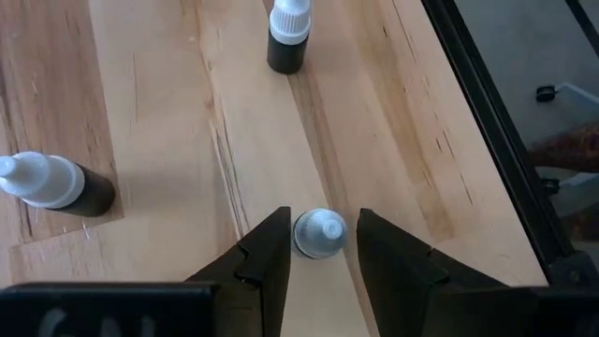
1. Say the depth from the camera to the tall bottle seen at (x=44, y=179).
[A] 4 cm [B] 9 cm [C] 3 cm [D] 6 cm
B
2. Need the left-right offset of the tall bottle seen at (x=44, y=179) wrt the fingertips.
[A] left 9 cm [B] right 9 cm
A
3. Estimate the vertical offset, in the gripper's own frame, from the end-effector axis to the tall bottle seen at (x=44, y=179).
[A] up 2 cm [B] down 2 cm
A
